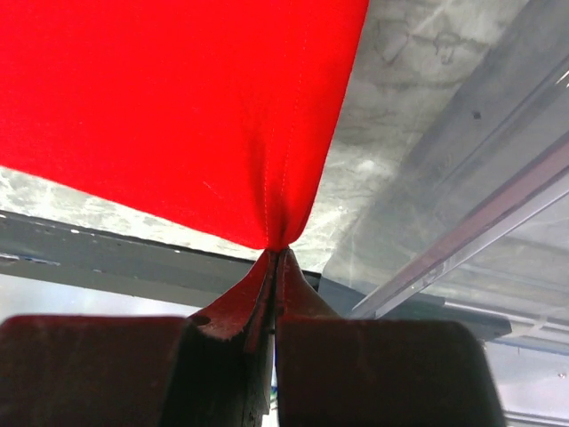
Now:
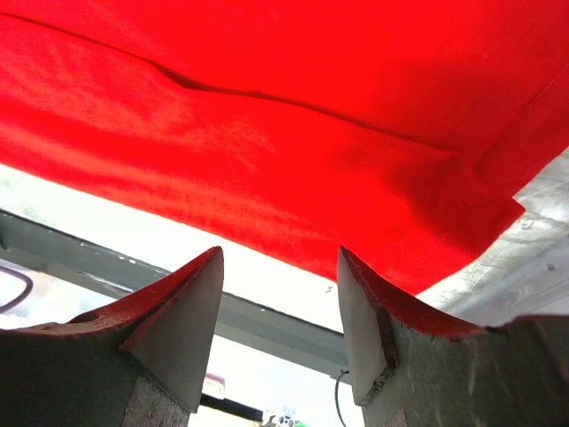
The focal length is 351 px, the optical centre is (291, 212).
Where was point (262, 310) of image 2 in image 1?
[177, 251]
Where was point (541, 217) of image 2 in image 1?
[462, 40]
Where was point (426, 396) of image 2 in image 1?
on the gripper
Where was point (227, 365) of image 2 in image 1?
hidden
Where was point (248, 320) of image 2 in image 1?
[165, 269]
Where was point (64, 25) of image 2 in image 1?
out of view
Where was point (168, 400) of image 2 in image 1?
on the gripper
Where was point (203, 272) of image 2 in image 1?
on the gripper
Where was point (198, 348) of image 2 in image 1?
on the gripper
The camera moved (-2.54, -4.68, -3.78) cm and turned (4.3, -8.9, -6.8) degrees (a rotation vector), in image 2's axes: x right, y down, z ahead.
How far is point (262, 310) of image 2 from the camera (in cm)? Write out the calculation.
Same point in image 1: (177, 251)
Lens distortion: small
With the camera's turn undone = (177, 251) rotated by (-4.3, 8.9, 6.8) degrees = (229, 266)
Shift in y = 266 - 310 = -44 px
Pixels from centre = 266 - 212 = 54 px
Depth = (focal length * move down - pixels from centre * move ahead) / shift = (351 * (-4.68) - 54 * (-3.78)) / (-44) = (-1642.68 - (-204.12)) / (-44) = -1438.56 / (-44) = 32.7 cm
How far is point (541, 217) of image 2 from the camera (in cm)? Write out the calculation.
Same point in image 1: (462, 40)
Lens distortion: small
With the camera's turn undone = (462, 40) rotated by (-4.3, 8.9, 6.8) degrees = (548, 82)
Shift in y = 82 - 217 = -135 px
Pixels from centre = 82 - 212 = -130 px
Depth = (focal length * move down - pixels from centre * move ahead) / shift = (351 * (-4.68) - (-130) * (-3.78)) / (-135) = (-1642.68 - 491.4) / (-135) = -2134.08 / (-135) = 15.8 cm
